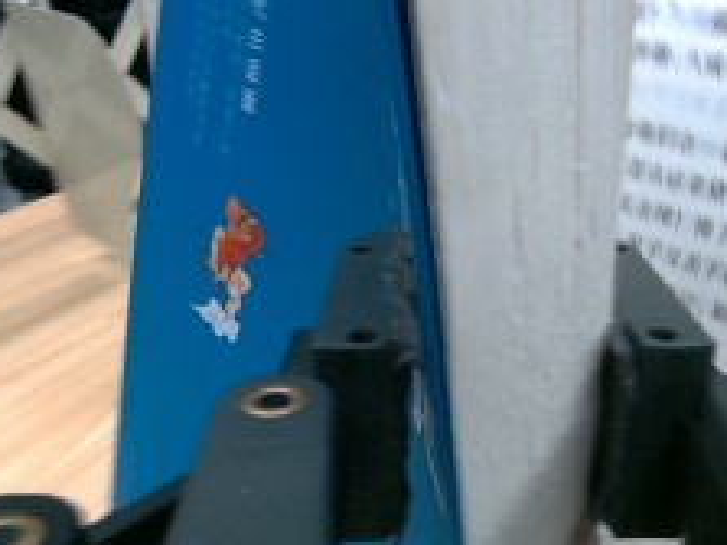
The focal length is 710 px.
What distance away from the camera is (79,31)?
1.186ft

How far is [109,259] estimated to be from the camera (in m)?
0.465

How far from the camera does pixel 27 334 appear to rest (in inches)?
15.57

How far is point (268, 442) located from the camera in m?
0.070

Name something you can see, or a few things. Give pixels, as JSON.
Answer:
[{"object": "blue cover", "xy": [252, 164]}]

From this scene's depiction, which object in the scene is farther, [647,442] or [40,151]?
[40,151]

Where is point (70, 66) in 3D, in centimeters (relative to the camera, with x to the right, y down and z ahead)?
(-14.7, -10.4, 38.1)

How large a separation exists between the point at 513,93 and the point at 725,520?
5.0 centimetres

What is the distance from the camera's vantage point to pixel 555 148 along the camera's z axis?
0.237 ft

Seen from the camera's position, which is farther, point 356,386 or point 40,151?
point 40,151

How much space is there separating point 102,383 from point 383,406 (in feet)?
0.996

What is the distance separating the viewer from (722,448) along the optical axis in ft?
0.223

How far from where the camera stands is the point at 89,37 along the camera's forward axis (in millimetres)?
360

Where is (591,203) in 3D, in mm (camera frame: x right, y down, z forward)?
(25, -7, 76)

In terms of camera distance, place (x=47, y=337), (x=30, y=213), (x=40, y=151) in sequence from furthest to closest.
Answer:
(x=30, y=213)
(x=40, y=151)
(x=47, y=337)

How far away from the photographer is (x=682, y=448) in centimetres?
7.9

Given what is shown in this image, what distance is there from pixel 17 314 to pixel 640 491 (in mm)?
401
